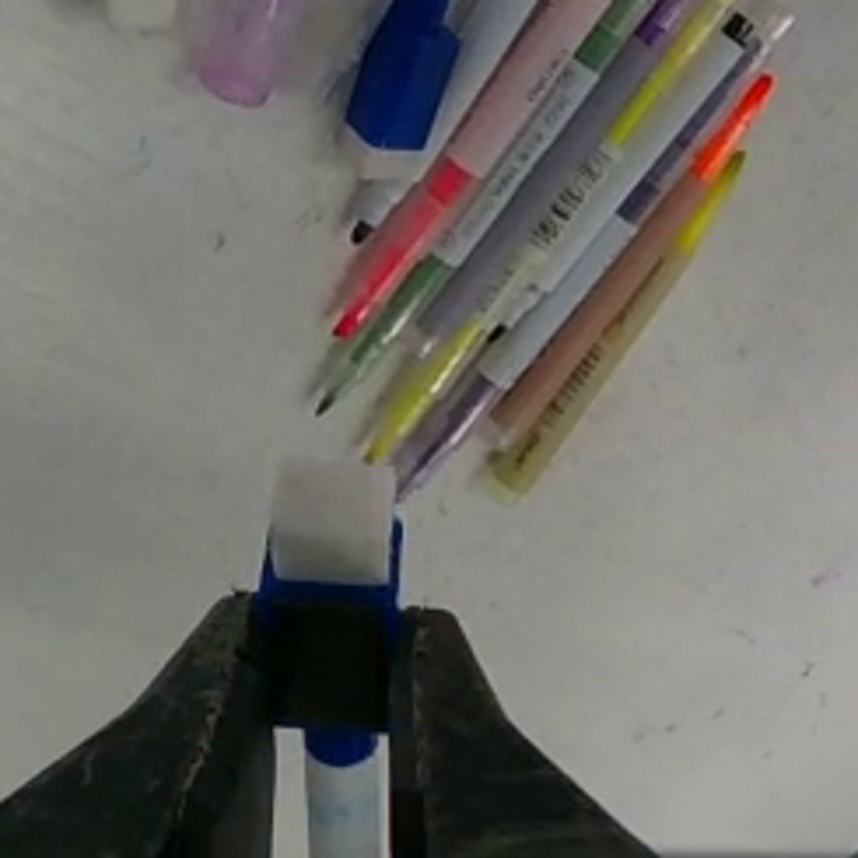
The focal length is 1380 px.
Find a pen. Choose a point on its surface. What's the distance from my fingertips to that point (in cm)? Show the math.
Where the fingertips would meet: at (340, 634), depth ~ 14.9 cm
Pen: at (513, 467), depth ~ 35.3 cm
Forward = object depth - fingertip depth = 35.3 - 14.9 = 20.4 cm
Right of the fingertips ~ 3.7 cm
Down from the fingertips ~ -2.0 cm
Distance = sqrt(forward**2 + right**2 + down**2) = sqrt(20.4**2 + 3.7**2 + (-2.0)**2) = 20.8 cm
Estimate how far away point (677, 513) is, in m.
0.428
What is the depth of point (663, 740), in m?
0.549
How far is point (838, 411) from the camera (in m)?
0.434
